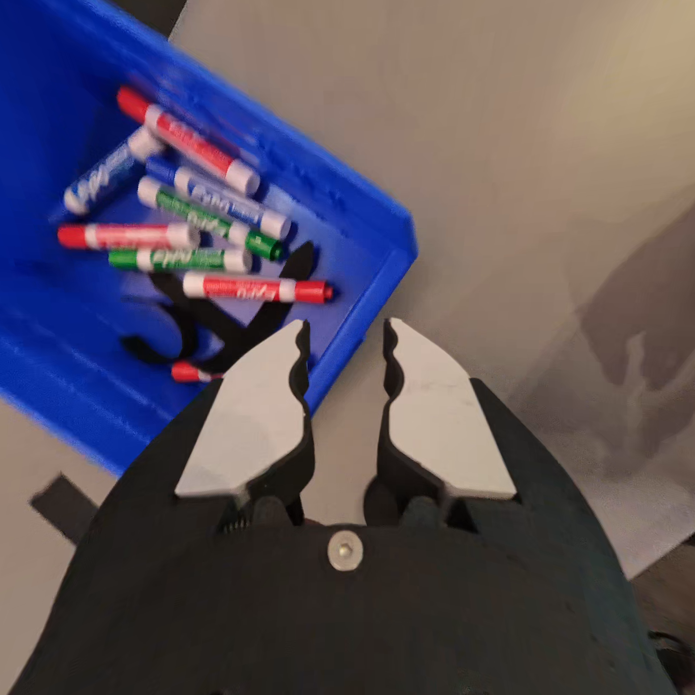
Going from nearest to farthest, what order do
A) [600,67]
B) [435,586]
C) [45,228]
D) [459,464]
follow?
[435,586] → [459,464] → [600,67] → [45,228]

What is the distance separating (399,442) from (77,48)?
1.083ft

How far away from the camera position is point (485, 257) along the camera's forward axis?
0.225 metres

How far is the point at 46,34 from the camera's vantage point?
189 millimetres

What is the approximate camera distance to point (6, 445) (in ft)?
1.221

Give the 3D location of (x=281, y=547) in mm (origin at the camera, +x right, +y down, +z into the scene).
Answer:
(-11, 33, 48)

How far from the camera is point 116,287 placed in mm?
264

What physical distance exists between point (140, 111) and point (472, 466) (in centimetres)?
31.2

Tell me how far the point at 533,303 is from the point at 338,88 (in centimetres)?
21.9

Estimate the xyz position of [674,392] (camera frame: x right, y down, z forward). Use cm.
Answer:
(25.1, 3.4, 22.4)

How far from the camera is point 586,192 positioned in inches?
8.20

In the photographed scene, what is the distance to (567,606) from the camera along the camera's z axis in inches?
1.73

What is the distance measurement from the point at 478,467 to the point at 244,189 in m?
0.237

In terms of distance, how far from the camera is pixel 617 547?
0.251 m

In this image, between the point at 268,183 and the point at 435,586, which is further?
the point at 268,183

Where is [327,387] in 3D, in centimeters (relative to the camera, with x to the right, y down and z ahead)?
(-1.4, 2.8, 20.6)

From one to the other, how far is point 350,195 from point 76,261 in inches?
10.75

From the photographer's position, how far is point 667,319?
21.6cm

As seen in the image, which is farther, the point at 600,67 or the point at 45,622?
the point at 600,67

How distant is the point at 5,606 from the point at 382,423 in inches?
28.20

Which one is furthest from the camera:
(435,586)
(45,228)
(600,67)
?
(45,228)

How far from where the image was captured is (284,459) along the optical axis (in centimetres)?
6.6

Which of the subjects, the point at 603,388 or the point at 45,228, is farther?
the point at 45,228
